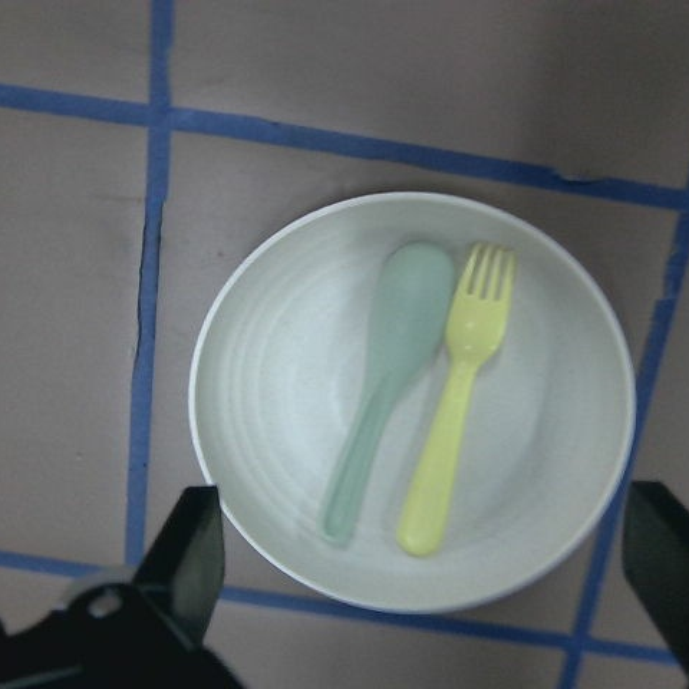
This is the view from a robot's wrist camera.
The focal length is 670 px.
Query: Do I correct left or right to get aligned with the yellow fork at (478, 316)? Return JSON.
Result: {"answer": "right"}
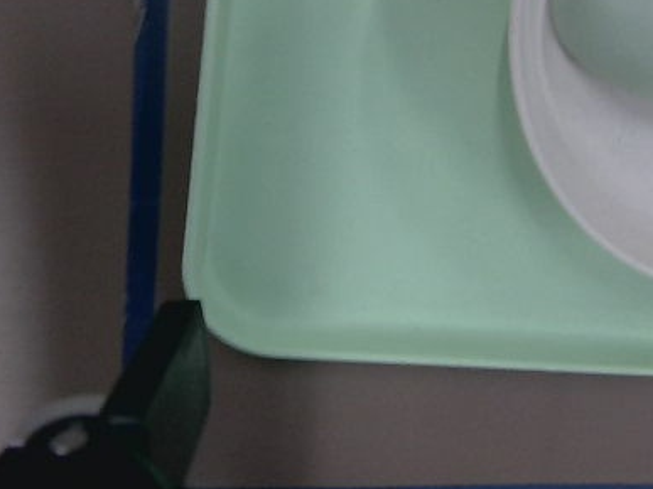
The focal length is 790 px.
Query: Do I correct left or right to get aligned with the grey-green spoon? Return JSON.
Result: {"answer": "right"}
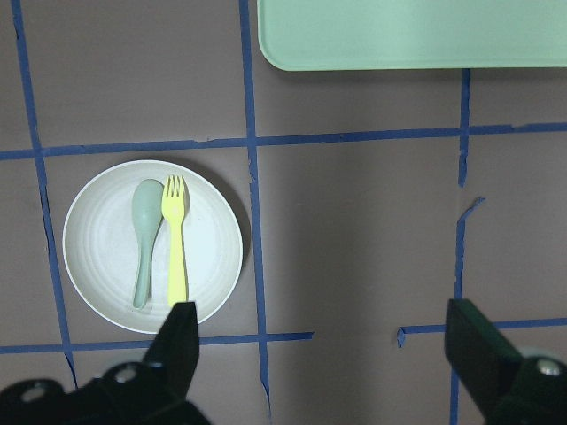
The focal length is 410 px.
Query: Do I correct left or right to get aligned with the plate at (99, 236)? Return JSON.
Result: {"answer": "left"}
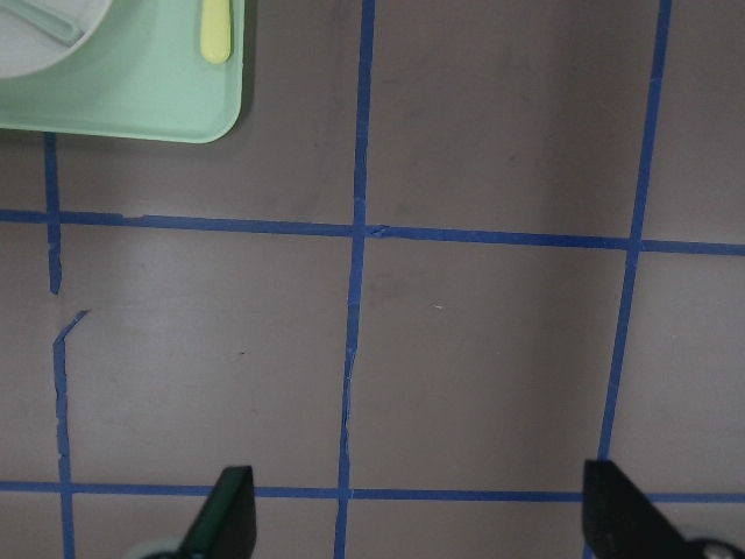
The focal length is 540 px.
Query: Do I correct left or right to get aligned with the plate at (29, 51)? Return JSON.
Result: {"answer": "left"}
